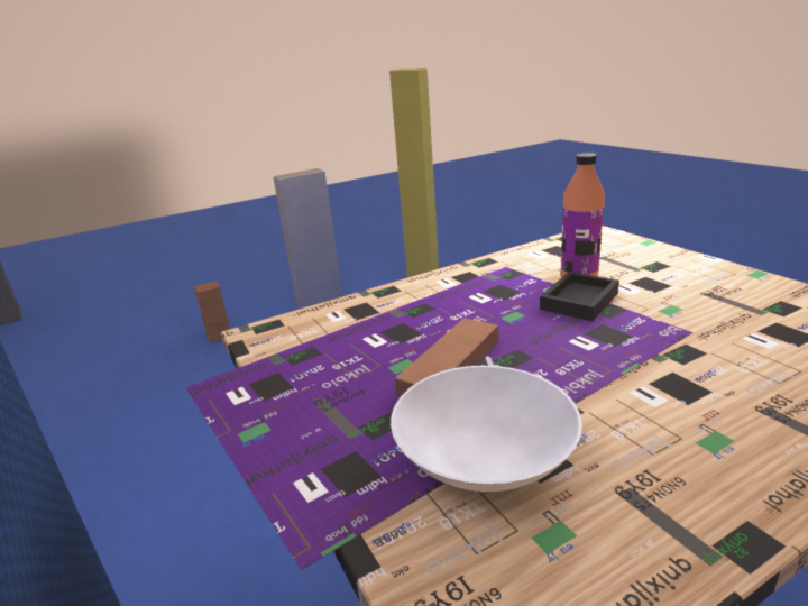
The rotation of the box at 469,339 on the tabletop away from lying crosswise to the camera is 56°.
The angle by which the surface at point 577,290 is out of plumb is 90°.
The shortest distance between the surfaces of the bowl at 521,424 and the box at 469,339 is 0.013 meters.
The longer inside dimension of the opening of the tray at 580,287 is 0.094 meters.
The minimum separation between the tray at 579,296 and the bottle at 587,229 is 0.014 meters.
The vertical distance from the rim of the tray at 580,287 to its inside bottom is 0.015 meters.
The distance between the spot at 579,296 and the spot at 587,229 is 0.116 meters.
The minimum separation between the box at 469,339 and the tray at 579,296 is 0.118 meters.
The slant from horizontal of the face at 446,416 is 36°.
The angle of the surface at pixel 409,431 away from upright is 39°.
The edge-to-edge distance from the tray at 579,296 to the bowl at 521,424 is 0.236 meters.
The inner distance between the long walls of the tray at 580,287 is 0.066 meters.
